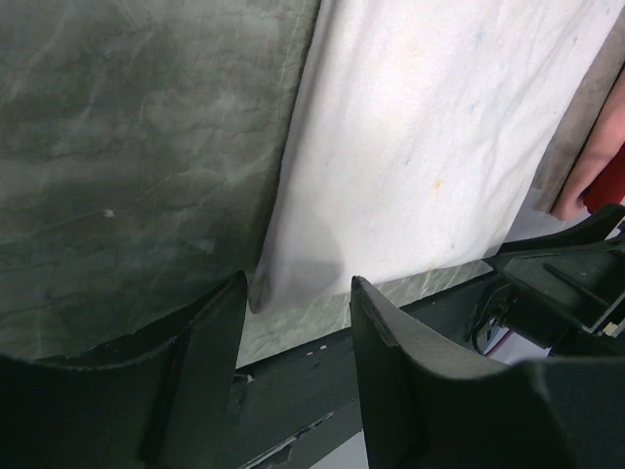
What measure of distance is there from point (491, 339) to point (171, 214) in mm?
469

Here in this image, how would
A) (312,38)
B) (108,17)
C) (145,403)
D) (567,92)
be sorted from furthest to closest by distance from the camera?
1. (567,92)
2. (312,38)
3. (108,17)
4. (145,403)

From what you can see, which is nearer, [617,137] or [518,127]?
[518,127]

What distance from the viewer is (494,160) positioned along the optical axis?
0.773ft

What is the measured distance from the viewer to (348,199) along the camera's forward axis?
5.85 inches

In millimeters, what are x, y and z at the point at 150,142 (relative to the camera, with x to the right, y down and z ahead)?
(-44, -26, 105)

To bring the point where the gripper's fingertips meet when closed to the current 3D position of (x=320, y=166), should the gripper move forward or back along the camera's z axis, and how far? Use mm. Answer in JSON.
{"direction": "back", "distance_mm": 19}

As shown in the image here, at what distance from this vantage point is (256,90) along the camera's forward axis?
120 mm

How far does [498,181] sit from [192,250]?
0.676ft

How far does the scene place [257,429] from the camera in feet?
0.67

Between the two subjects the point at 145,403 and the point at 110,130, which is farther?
the point at 110,130

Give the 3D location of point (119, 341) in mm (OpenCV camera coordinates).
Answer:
(-41, 23, 82)

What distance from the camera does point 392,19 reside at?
126 mm

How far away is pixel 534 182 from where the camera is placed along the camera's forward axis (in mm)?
362

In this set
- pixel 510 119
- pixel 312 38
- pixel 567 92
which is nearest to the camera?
pixel 312 38

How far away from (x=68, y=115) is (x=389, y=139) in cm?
10.9

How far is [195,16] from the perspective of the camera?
98 millimetres

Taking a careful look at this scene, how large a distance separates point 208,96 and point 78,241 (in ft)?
0.18

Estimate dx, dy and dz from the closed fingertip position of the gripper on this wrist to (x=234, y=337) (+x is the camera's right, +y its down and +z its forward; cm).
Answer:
(-2.0, 1.7, -1.9)

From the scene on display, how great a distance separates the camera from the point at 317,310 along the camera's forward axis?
0.20 meters

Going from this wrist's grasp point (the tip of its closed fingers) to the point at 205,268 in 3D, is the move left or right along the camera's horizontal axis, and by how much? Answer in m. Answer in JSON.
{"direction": "left", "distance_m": 0.032}

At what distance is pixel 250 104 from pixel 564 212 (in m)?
0.45

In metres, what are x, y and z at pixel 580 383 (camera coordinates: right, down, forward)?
(0.023, 0.012, 0.032)

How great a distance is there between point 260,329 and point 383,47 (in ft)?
0.41

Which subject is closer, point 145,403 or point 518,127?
point 145,403

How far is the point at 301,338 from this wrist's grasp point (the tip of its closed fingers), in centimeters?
6.4

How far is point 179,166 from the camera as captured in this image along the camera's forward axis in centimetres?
11.4
